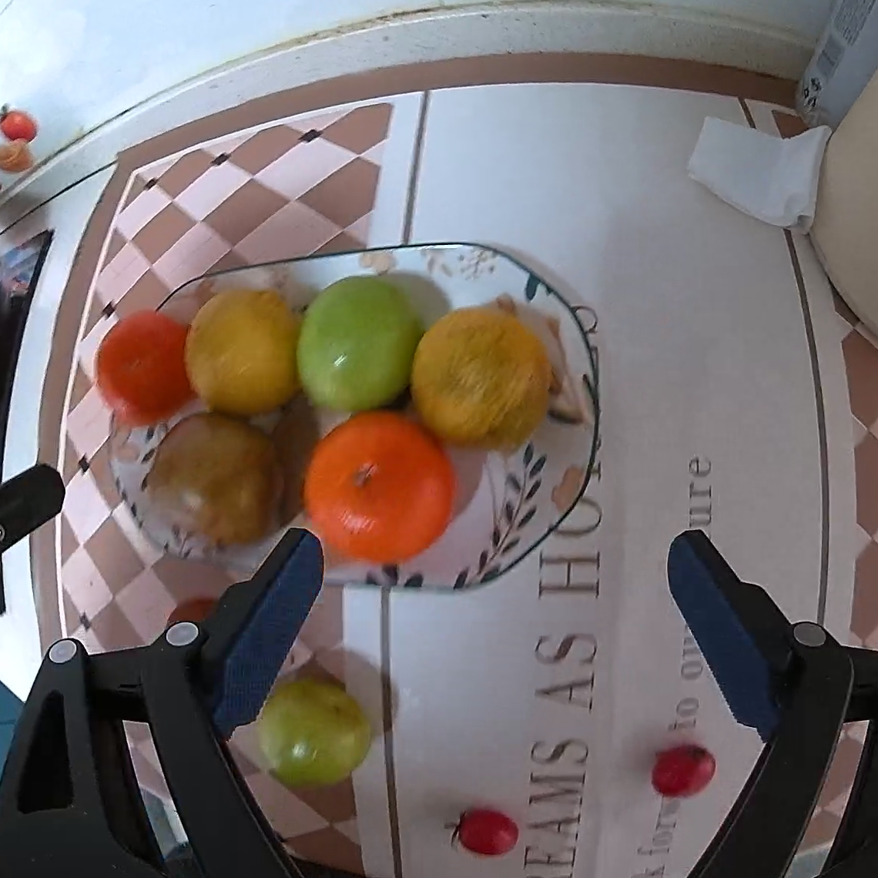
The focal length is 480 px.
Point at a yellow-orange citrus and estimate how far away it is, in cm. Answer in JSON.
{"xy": [483, 373], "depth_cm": 16.7}
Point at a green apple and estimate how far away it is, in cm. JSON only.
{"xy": [358, 342], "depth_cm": 18.1}
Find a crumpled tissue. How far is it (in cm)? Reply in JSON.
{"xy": [760, 177], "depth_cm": 22.7}
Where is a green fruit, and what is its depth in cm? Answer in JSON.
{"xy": [315, 732], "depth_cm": 16.2}
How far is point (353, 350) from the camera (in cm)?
18.2
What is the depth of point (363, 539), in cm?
16.9
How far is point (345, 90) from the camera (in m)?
0.285
